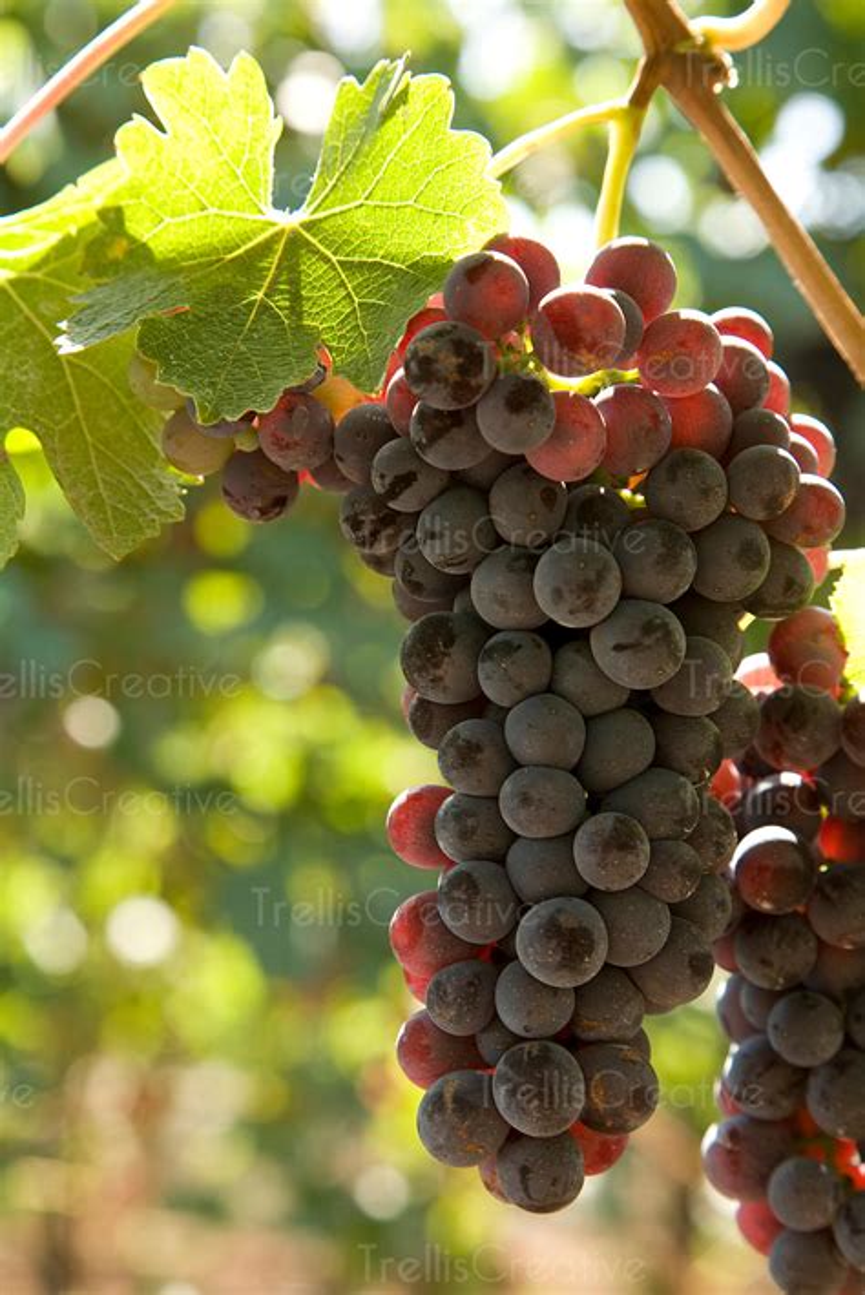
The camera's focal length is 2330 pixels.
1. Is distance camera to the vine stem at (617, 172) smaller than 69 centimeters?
Yes.
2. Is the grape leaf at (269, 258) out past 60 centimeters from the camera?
No.
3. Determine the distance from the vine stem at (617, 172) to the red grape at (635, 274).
4.5 centimeters.
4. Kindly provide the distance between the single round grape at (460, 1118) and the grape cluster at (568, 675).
7.3 centimeters.
